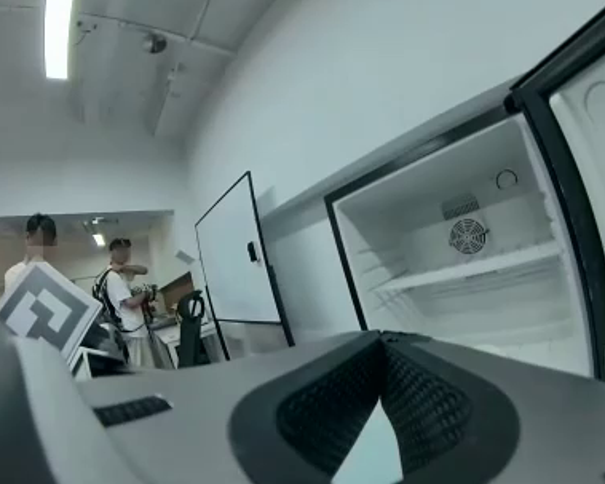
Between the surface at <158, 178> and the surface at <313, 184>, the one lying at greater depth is the surface at <158, 178>.
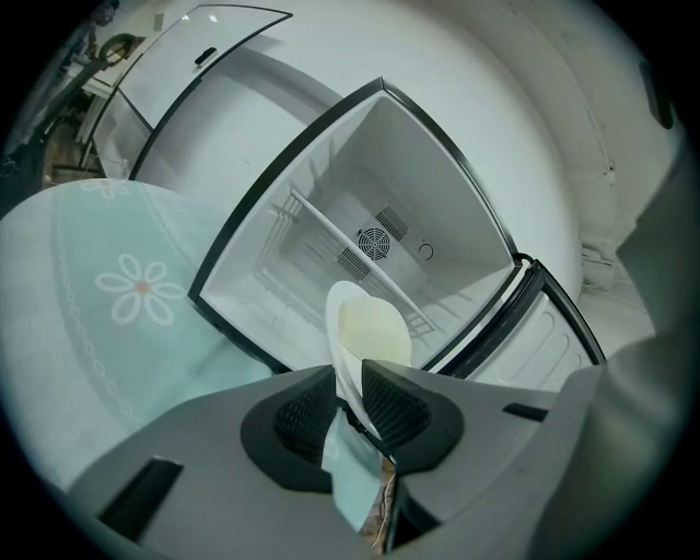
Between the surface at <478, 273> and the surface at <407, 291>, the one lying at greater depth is the surface at <407, 291>.
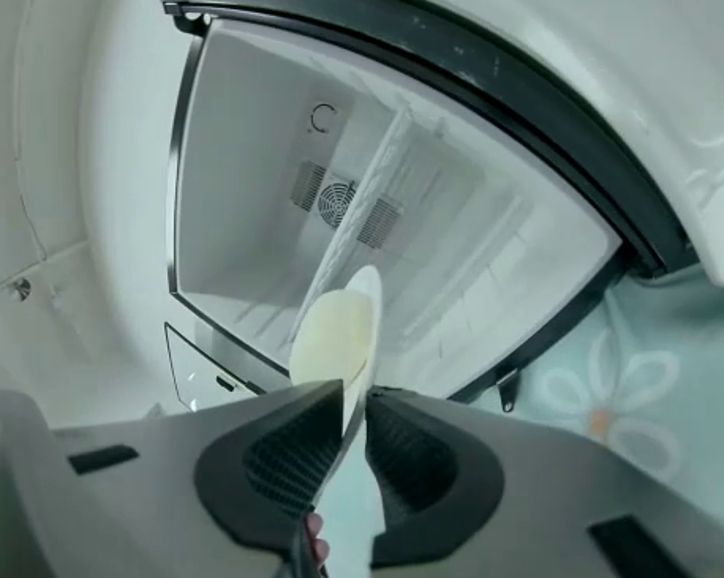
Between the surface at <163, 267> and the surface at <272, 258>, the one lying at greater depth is the surface at <163, 267>.
